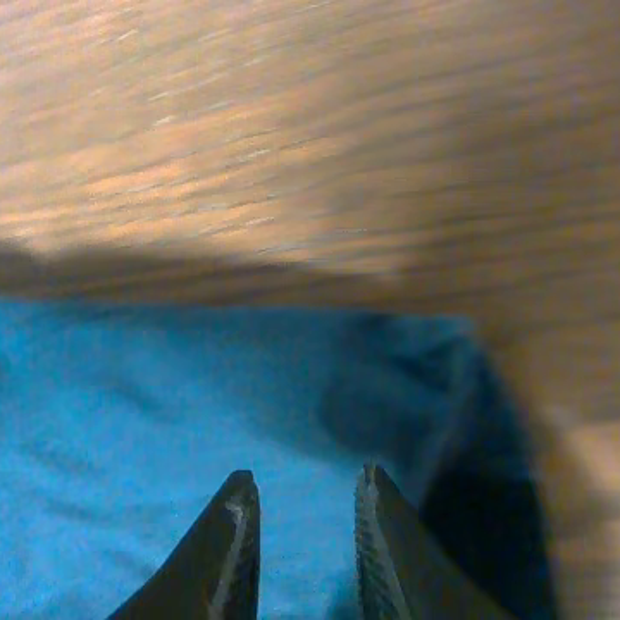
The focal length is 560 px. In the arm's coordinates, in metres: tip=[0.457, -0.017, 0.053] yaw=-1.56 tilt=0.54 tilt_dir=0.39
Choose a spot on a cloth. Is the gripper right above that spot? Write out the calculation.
Cloth: at (4, 440)
Going straight down, the gripper lands at: (350, 450)
Offset right in the picture ≈ -0.110 m
Offset up in the picture ≈ -0.002 m
Picture right, in the arm's axes = (cos(yaw), sin(yaw)) = (cos(-1.56), sin(-1.56)) = (0.011, -1.000)
Picture up, in the arm's axes = (-sin(yaw), cos(yaw)) = (1.000, 0.011)
Move = offset right × picture right + offset up × picture up = -0.110 × (0.011, -1.000) + (-0.002) × (1.000, 0.011) = (-0.003, 0.110) m
Goal = tip + move = (0.457, -0.017) + (-0.003, 0.110) = (0.454, 0.093) m
Length of the move = √((-0.003)² + 0.110²) = 0.110 m
Lined up (within 0.02 m)? 0.110 ≥ 0.02, so no
